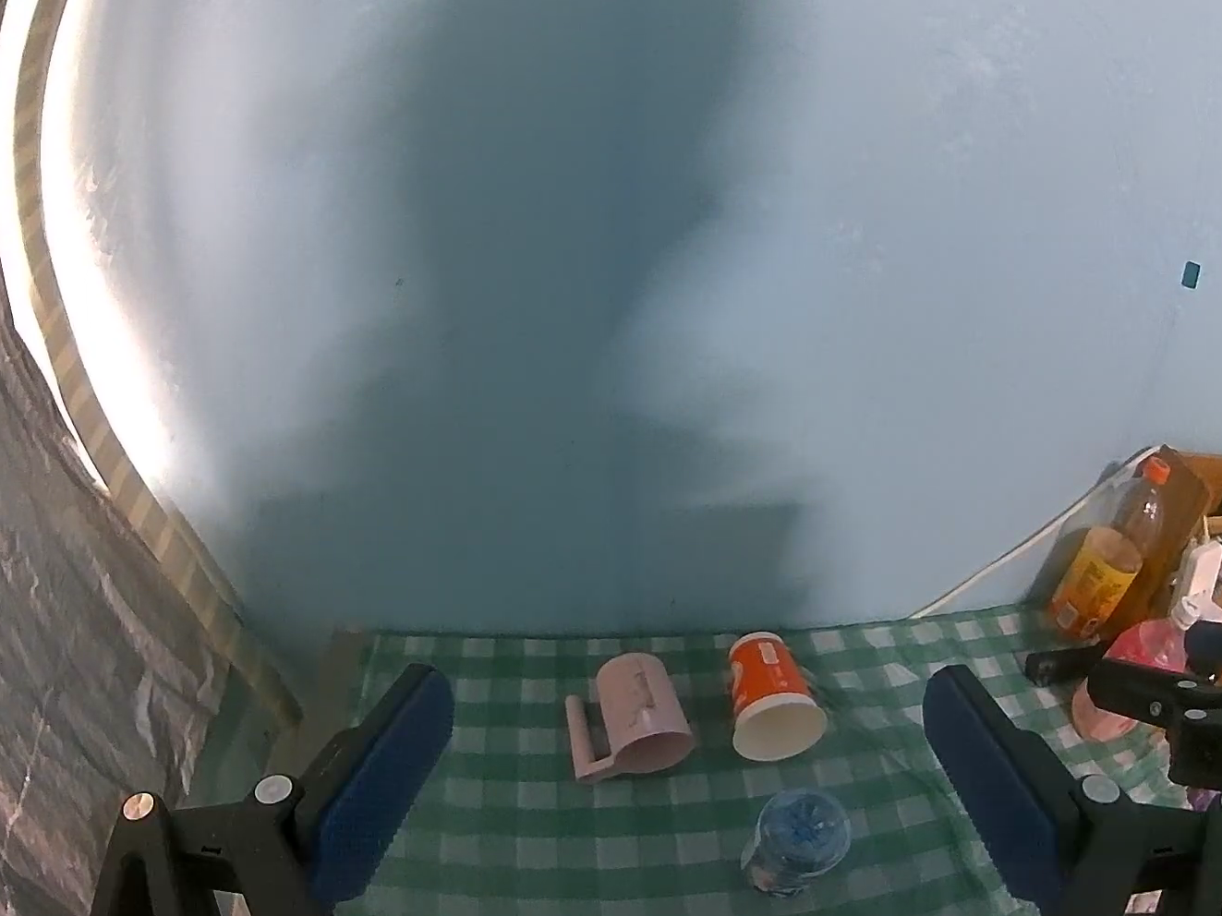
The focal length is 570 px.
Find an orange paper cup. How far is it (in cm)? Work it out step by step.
Position in the image: (773, 695)
Edges: (731, 698), (813, 695)
Size in the image = √((813 - 731)² + (698 - 695)²) = 82 px
True size ≈ 7.4 cm
Distance from the camera = focal length × true size / size in the image = 570 × 7.4 / 82 = 51.4 cm
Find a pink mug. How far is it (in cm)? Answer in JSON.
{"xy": [632, 717], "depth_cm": 46.2}
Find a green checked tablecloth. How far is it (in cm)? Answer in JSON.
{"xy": [598, 878], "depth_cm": 39.9}
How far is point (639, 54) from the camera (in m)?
0.29
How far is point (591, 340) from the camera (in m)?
0.41
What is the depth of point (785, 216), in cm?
36.8
